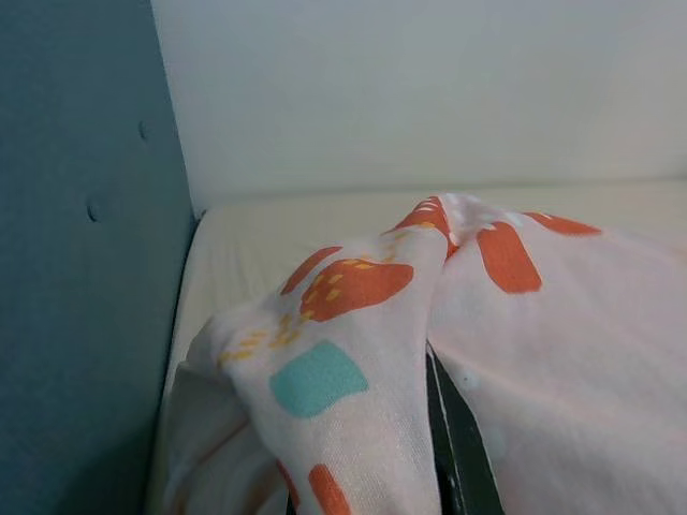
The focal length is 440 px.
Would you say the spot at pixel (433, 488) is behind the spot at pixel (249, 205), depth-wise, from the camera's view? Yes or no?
No

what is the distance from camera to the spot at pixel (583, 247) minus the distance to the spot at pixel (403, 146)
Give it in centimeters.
-74.5

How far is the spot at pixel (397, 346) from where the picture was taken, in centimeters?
8.0

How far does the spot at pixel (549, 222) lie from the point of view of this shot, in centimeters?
14.9

